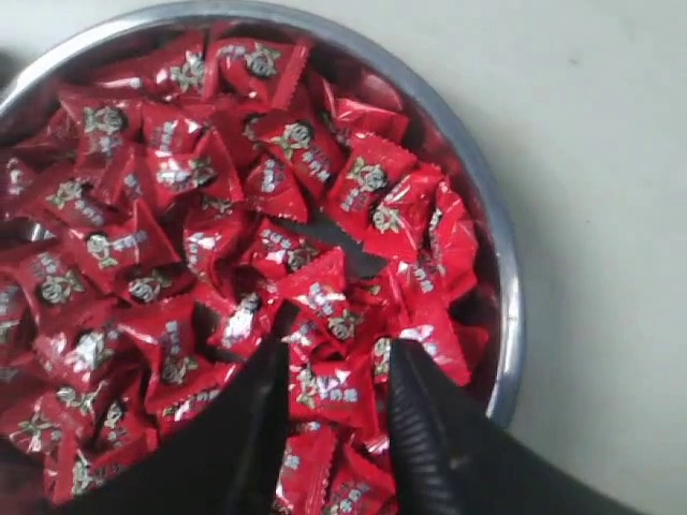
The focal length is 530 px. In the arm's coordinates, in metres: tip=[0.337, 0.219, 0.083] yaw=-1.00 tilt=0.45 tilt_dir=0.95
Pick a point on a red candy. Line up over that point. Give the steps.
Red candy: at (378, 163)
Spot straight below the gripper: (372, 332)
Gap right in the image ≈ 0.001 m
Gap up in the image ≈ 0.065 m
Image right, in the arm's axes = (cos(yaw), sin(yaw)) = (cos(-1.00), sin(-1.00)) = (0.540, -0.841)
Image up, in the arm's axes = (-sin(yaw), cos(yaw)) = (0.841, 0.540)
Move = gap right × image right + gap up × image up = 0.001 × (0.540, -0.841) + 0.065 × (0.841, 0.540) = (0.055, 0.034) m
Target = tip + move = (0.337, 0.219) + (0.055, 0.034) = (0.392, 0.253) m
Distance to move = √(0.055² + 0.034²) = 0.065 m
Lined up before the move (within 0.02 m)? 0.065 ≥ 0.02, so no
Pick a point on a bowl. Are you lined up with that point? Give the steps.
Bowl: at (437, 136)
Spot straight below the gripper: (372, 332)
Gap right in the image ≈ 0.023 m
Gap up in the image ≈ 0.072 m
Image right, in the arm's axes = (cos(yaw), sin(yaw)) = (cos(-1.00), sin(-1.00)) = (0.540, -0.841)
Image up, in the arm's axes = (-sin(yaw), cos(yaw)) = (0.841, 0.540)
Move = gap right × image right + gap up × image up = 0.023 × (0.540, -0.841) + 0.072 × (0.841, 0.540) = (0.073, 0.020) m
Target = tip + move = (0.337, 0.219) + (0.073, 0.020) = (0.410, 0.239) m
Distance to move = √(0.073² + 0.020²) = 0.076 m
Lined up (within 0.02 m)? 0.076 ≥ 0.02, so no
